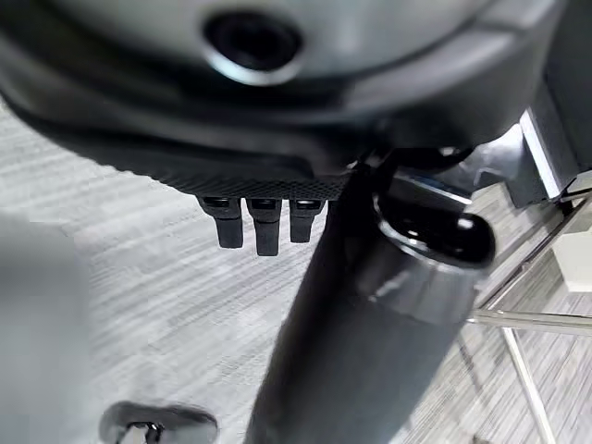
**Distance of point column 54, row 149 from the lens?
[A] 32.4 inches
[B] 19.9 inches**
B

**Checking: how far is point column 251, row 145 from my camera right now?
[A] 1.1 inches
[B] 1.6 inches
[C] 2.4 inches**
C

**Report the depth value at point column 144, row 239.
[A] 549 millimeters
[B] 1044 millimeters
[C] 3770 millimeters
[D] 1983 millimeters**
A

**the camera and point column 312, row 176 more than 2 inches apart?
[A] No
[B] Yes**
B

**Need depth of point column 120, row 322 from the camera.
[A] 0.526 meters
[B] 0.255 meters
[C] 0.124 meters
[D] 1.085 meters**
A

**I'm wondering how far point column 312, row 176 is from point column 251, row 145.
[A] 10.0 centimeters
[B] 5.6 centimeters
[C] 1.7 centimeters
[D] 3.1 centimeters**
C

